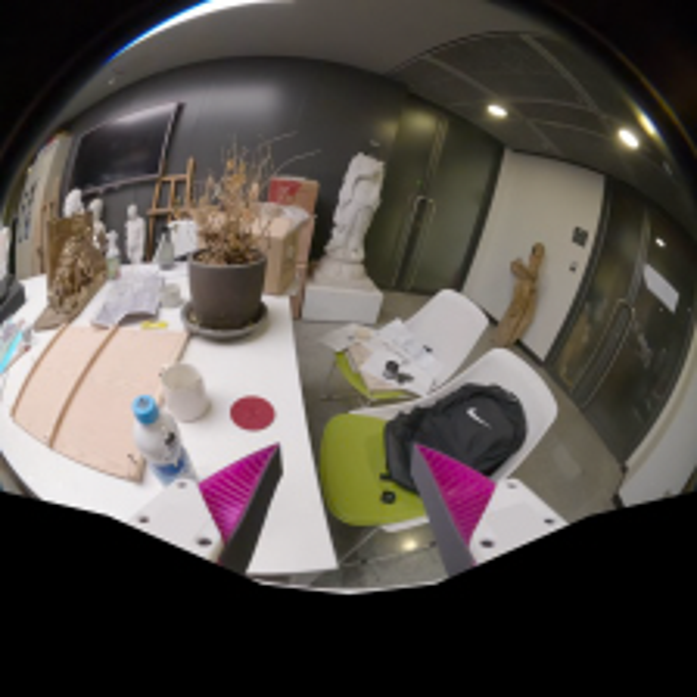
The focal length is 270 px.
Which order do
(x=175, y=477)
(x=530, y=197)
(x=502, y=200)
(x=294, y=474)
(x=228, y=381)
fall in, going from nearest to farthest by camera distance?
(x=175, y=477)
(x=294, y=474)
(x=228, y=381)
(x=530, y=197)
(x=502, y=200)

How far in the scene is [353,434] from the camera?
908 millimetres

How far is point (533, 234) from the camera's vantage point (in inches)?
106.50

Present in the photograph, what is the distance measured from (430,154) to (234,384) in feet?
11.418

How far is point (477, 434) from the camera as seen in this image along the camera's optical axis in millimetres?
704

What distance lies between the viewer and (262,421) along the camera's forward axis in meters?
0.494

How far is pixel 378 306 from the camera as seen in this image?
2.554 meters

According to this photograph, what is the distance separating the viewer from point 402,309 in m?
3.254

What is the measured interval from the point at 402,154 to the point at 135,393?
11.123ft

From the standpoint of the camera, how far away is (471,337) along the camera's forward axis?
3.744 feet

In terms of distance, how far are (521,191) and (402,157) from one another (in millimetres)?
1745

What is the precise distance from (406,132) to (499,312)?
2.726 metres

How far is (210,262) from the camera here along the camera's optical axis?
0.630 m

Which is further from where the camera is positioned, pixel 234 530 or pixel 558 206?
pixel 558 206

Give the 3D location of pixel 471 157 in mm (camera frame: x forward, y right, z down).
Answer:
(2746, 1662, -2605)

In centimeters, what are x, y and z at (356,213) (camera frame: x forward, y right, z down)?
(215.9, 5.2, -116.0)

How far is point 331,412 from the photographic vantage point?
164.6 cm

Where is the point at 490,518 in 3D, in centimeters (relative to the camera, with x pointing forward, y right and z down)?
(7.2, 5.0, 6.1)

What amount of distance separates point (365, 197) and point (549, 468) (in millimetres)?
2679

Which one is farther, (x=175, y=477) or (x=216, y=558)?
(x=175, y=477)

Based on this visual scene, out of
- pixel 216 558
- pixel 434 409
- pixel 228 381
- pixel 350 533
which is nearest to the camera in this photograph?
pixel 216 558

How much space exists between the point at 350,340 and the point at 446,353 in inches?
18.92

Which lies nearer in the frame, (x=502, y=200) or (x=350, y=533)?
(x=350, y=533)
